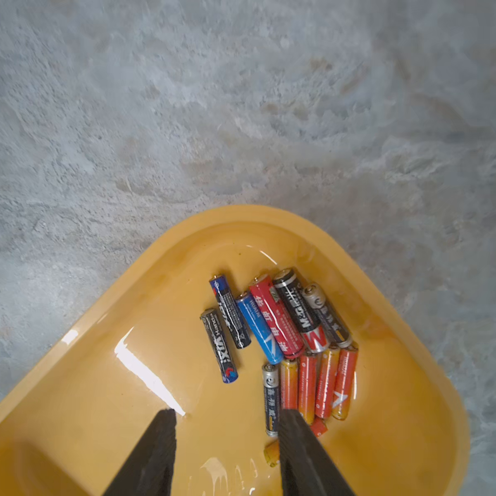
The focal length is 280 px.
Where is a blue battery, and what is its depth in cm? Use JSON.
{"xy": [259, 327], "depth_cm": 16.3}
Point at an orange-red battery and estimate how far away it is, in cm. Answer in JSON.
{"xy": [325, 386], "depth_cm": 16.9}
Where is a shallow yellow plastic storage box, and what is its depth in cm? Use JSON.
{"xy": [132, 362], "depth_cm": 17.9}
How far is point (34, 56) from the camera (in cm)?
15.9
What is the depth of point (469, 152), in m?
0.164
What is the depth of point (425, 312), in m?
0.178
